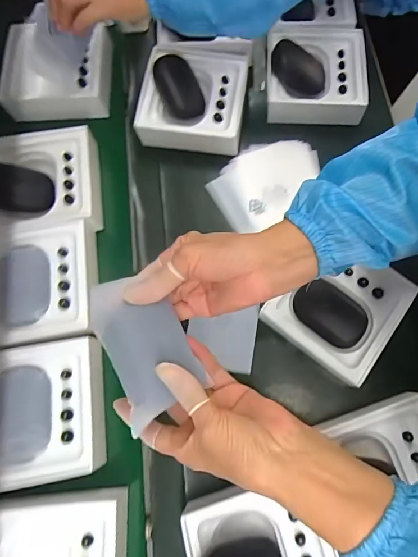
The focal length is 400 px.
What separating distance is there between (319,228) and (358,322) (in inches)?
7.33

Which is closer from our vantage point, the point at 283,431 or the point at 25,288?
the point at 283,431

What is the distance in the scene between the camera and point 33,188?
0.530 m

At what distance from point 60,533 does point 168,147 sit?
45.6 centimetres

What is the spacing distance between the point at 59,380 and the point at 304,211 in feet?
1.082

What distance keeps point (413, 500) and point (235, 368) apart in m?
0.242

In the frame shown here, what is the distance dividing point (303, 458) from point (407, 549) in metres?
0.080

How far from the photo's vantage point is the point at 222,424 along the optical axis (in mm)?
297

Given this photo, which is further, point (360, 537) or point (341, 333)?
point (341, 333)

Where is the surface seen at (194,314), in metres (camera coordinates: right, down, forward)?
(-0.011, 0.030, 0.362)

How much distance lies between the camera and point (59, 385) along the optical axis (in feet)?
1.550

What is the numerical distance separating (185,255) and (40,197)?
0.305m

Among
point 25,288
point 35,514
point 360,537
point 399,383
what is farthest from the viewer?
point 399,383

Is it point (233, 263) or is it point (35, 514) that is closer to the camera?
point (233, 263)

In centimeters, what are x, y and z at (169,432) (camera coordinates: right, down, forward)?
(-2.9, 12.6, 35.2)

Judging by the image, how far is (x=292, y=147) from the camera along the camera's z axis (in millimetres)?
536

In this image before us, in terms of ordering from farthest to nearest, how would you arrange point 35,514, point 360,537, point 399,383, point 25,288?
1. point 399,383
2. point 25,288
3. point 35,514
4. point 360,537

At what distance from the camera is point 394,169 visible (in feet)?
0.998

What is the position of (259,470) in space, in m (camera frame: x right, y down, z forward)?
(0.037, 0.129, 0.283)

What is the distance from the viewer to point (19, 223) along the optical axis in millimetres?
519

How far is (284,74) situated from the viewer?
512 mm

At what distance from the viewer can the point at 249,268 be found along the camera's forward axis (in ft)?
1.013

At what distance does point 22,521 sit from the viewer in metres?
0.435
